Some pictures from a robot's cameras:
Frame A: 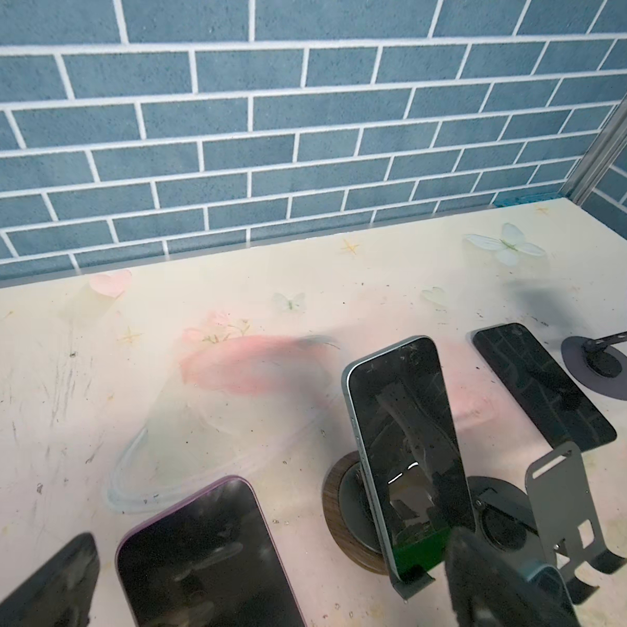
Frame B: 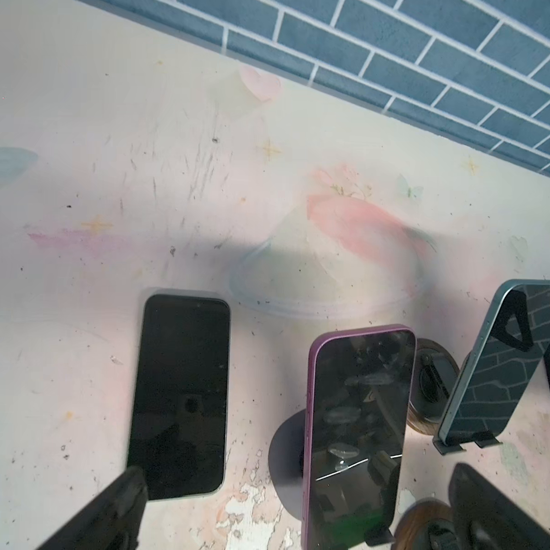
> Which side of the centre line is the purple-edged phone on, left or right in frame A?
left
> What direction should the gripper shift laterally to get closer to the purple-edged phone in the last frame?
right
